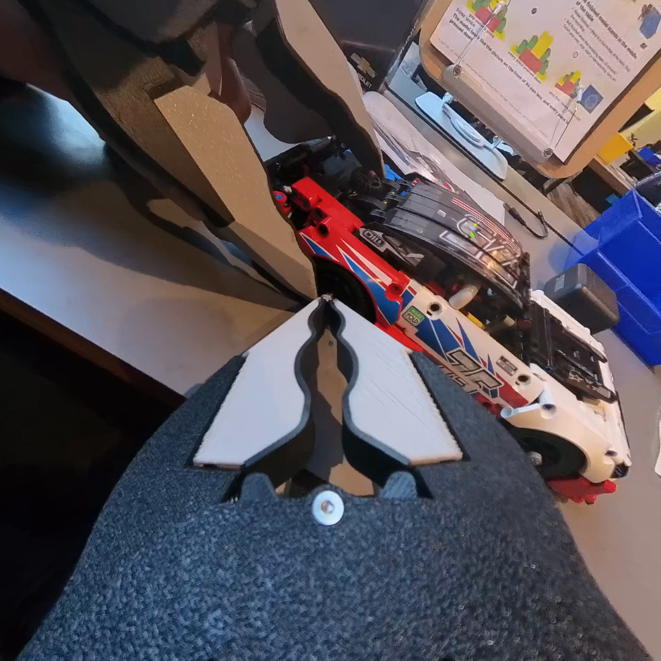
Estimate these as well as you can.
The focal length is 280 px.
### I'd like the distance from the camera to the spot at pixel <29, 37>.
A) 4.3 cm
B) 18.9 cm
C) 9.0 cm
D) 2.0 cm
C

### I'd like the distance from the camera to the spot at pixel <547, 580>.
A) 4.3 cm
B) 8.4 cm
A

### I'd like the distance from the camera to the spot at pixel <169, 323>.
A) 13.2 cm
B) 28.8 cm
A

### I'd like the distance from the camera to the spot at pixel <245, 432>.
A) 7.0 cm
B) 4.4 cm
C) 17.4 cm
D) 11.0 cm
A

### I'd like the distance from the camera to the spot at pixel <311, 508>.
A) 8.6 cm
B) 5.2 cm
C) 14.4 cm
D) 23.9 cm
B

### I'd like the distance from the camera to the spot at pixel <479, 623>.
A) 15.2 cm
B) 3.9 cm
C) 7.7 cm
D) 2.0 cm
B

